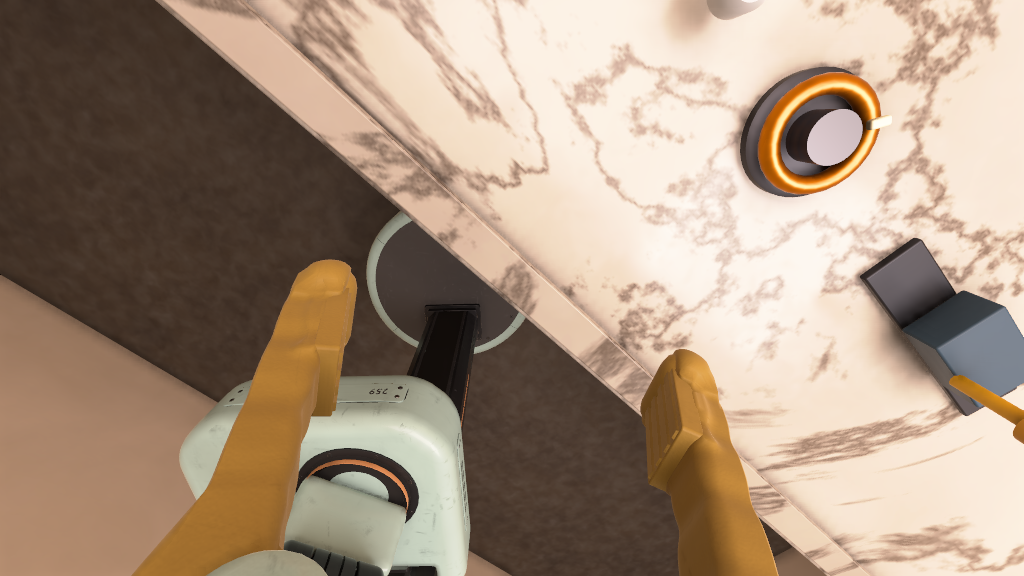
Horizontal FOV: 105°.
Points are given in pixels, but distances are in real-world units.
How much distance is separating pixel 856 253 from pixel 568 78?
286 mm

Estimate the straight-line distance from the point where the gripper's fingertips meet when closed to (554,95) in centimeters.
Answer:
22.3

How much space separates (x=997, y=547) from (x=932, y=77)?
23.83 inches

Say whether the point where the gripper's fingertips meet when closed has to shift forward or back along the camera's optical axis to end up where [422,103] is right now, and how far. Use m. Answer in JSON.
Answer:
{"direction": "forward", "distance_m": 0.156}

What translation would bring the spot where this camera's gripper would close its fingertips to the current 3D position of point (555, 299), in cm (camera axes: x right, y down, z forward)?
(3.8, -0.8, 20.6)

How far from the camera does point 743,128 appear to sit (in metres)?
0.299

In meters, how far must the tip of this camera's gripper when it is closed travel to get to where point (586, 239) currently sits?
0.217

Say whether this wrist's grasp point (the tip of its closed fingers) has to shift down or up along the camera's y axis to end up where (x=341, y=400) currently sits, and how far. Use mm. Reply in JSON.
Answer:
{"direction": "down", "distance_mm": 88}

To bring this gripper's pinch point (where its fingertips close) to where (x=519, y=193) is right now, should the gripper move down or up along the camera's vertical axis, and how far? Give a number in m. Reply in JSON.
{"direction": "up", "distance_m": 0.093}

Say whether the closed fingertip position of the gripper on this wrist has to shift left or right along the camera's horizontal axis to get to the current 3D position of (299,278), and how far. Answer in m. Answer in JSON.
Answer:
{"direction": "left", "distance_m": 0.058}

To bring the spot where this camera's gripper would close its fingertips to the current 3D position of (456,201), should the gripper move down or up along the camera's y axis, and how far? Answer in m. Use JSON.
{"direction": "up", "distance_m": 0.085}

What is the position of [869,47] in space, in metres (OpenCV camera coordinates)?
(0.250, -0.168, 0.278)

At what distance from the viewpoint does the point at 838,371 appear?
38.9 cm

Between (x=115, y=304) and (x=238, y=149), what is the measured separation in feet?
2.215

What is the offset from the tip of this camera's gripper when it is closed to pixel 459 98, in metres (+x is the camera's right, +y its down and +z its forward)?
(-0.037, -0.156, 0.155)

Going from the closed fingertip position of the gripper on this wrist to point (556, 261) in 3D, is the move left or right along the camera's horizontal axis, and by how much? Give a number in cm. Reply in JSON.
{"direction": "right", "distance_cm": 3.9}

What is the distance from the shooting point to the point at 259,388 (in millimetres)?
77

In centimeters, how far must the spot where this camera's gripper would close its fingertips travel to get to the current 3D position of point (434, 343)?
75.2

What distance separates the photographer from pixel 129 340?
127.9 centimetres

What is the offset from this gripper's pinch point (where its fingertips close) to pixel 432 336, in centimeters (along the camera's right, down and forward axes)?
(-17.6, 9.0, 75.3)
